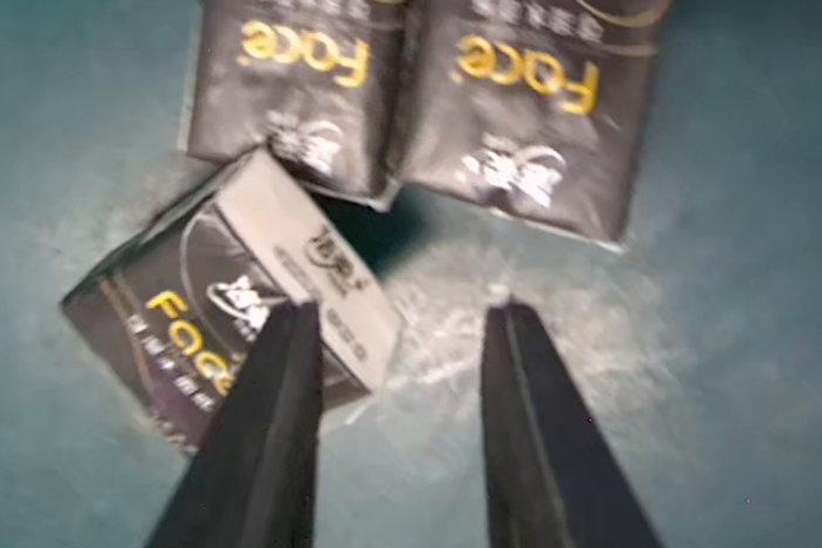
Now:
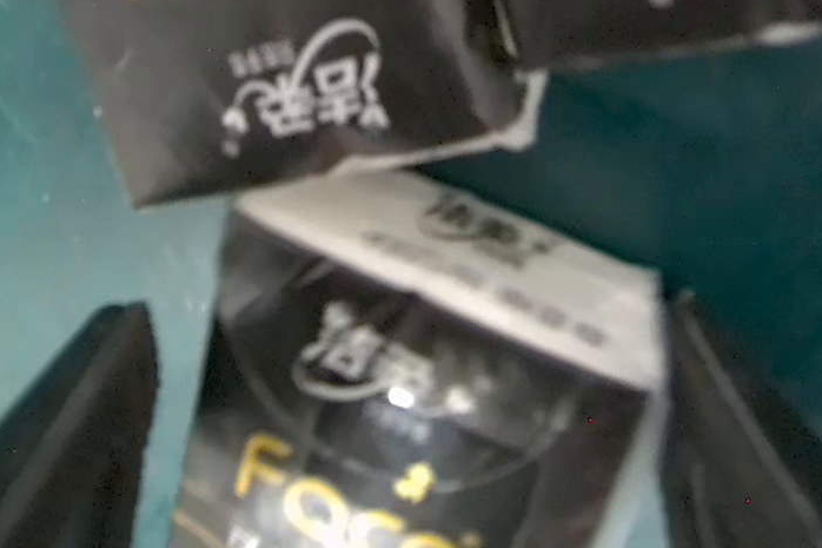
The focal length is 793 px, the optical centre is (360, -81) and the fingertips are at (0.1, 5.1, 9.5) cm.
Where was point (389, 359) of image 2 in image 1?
[258, 309]
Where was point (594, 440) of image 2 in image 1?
[336, 394]
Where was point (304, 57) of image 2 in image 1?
[305, 129]
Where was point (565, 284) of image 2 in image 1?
[361, 316]
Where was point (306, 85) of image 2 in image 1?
[301, 141]
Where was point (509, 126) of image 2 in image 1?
[375, 198]
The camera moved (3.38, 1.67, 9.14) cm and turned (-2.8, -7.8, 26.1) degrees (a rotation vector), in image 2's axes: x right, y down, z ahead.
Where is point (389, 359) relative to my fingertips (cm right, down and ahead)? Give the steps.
Same point in image 1: (258, 309)
Lens distortion: small, but non-square pixels can throw off triangulation
Depth by eye ≈ 8.3 cm
Right of the camera ≈ 0.3 cm
Down from the camera ≈ 4.3 cm
From the fingertips = (right, down, depth) − fingertips = (0.3, 4.3, 8.3) − (0.1, 5.1, 9.5) = (0.2, -0.8, -1.2) cm
If I closed now, would that point be between the fingertips? maybe
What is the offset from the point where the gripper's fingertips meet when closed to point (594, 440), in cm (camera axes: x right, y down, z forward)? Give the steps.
Same point in image 1: (336, 394)
Lens distortion: small, but non-square pixels can throw off triangulation
Depth by eye ≈ 8.0 cm
Right of the camera ≈ 2.4 cm
Down from the camera ≈ 4.9 cm
From the fingertips = (right, down, depth) − fingertips = (2.4, 4.9, 8.0) − (0.1, 5.1, 9.5) = (2.3, -0.2, -1.5) cm
If I closed now, would that point be between the fingertips? maybe
